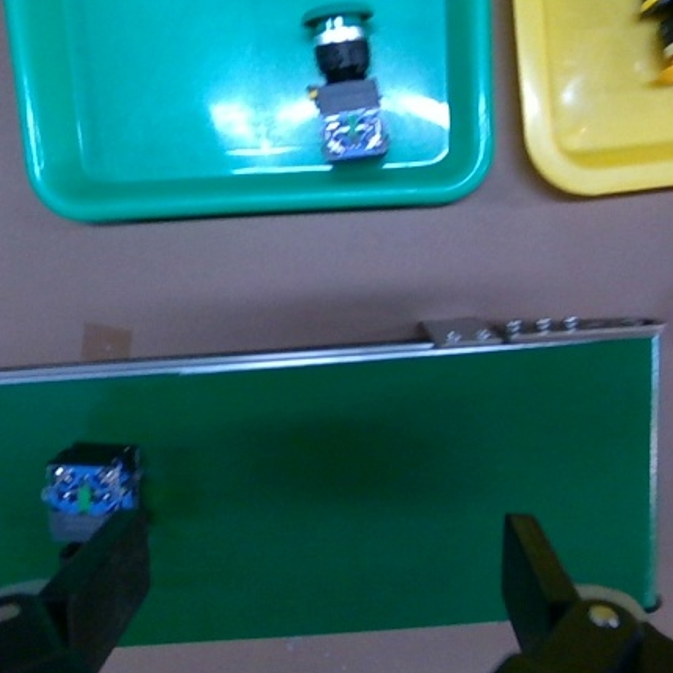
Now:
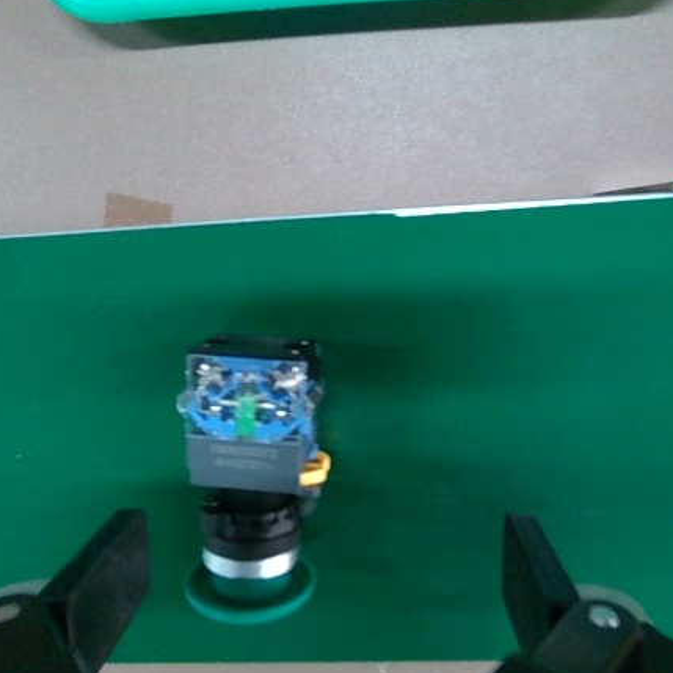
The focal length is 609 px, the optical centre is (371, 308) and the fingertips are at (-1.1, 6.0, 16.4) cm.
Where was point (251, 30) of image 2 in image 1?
[187, 218]
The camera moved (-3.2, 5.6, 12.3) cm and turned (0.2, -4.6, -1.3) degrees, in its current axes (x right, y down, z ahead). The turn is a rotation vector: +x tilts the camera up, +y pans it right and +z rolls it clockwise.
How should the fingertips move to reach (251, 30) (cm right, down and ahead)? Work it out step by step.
In image 1: (187, 218)
Lens distortion: small
With the camera's turn undone = (187, 218) rotated by (-0.2, 4.6, 1.3) degrees = (241, 218)
Parallax in y = 218 − 30 = 188 px
Pixels from centre = 218 − 308 = -90 px
Depth = (focal length × move down − pixels from centre × move ahead) ÷ parallax = (609 × 5.6 − (-90) × 12.3) ÷ 188 = (3410.4 − (-1107)) ÷ 188 = 4517.4 ÷ 188 = 24.0 cm
Right of the camera = (x − centre x) × depth ÷ focal length = (251 − 371) × 24.0 ÷ 609 = -4.7 cm
Down from the camera = (y − centre y) × depth ÷ focal length = (30 − 308) × 24.0 ÷ 609 = -11.0 cm
From the fingertips = (right, down, depth) − fingertips = (-4.7, -11.0, 24.0) − (-1.1, 6.0, 16.4) = (-3.6, -17.0, 7.6) cm
Is that point where the fingertips would close? no
